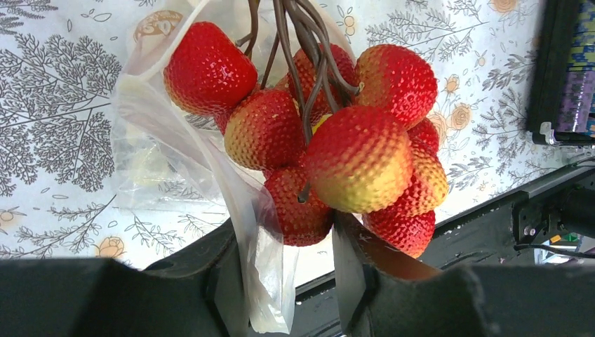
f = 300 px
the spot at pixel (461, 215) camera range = 36.4 centimetres
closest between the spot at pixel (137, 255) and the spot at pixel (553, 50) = the spot at pixel (137, 255)
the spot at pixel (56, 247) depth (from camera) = 21.9 centimetres
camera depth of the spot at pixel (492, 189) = 37.4 centimetres
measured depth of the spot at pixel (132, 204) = 23.2 centimetres
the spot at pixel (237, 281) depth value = 8.8 centimetres
